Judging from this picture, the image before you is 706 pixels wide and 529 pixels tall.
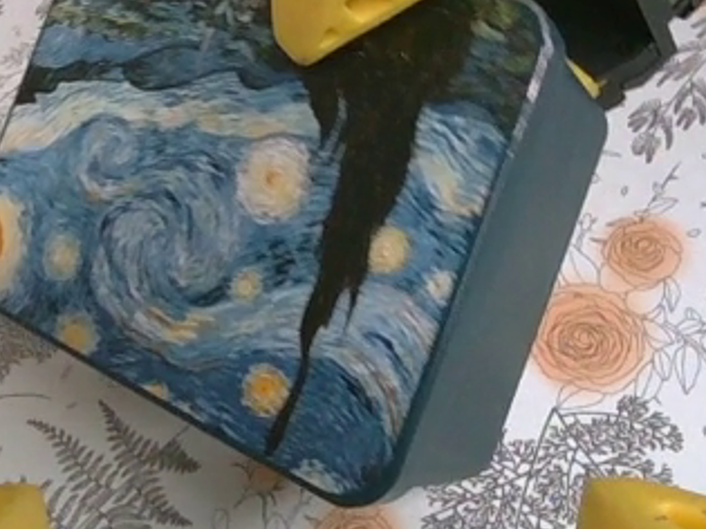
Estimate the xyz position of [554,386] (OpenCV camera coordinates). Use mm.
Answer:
(68, 41, 308)

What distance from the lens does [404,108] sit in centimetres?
20.8

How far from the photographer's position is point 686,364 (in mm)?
305

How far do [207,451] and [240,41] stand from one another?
15.0cm

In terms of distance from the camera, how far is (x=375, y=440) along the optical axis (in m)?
0.197

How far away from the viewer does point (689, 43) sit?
38.6 cm

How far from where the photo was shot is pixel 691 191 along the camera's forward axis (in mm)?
344

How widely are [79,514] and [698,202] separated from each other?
25.3cm

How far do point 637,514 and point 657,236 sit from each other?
26.9 cm

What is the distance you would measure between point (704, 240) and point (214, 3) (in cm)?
20.1

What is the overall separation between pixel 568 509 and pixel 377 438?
0.372 feet

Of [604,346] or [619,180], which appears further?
[619,180]

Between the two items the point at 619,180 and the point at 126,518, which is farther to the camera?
the point at 619,180

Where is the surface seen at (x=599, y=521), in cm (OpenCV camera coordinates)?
(2.4, 2.5, 8.8)

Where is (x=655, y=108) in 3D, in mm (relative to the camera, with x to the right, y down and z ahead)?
(124, -65, 369)

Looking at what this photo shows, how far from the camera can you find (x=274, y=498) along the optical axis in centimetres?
29.8

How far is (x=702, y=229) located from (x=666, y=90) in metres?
0.071

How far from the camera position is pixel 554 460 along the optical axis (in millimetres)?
293

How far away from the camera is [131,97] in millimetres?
244

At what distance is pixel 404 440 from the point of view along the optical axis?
0.194m
